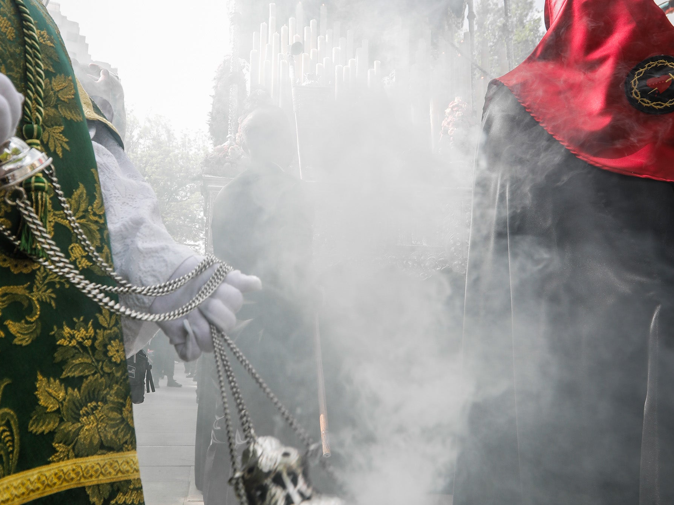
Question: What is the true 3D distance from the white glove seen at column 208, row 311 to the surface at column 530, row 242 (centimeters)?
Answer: About 50.2 cm.

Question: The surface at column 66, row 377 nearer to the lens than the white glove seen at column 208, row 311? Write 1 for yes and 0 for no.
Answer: 1

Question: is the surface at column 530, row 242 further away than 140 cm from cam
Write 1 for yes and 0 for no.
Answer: 0

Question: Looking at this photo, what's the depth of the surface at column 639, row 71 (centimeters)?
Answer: About 86.1 cm.

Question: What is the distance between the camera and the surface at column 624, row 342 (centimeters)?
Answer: About 83.8 cm.

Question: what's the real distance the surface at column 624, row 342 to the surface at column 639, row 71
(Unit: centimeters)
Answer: About 34.8 cm.

